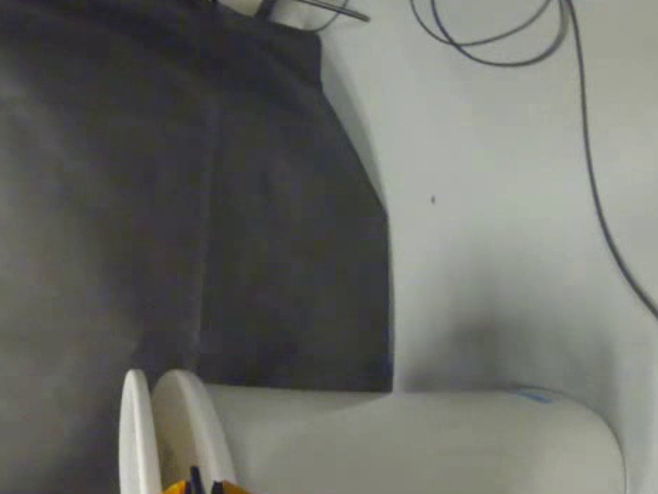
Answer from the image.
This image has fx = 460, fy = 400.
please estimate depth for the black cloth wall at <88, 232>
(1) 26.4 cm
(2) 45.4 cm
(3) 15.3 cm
(2) 45.4 cm
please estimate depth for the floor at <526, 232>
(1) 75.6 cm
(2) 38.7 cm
(2) 38.7 cm
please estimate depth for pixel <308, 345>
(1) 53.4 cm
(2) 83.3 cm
(1) 53.4 cm
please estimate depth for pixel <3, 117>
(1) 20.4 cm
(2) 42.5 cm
(2) 42.5 cm
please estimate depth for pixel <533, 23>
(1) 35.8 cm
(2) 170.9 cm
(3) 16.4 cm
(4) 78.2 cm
(1) 35.8 cm
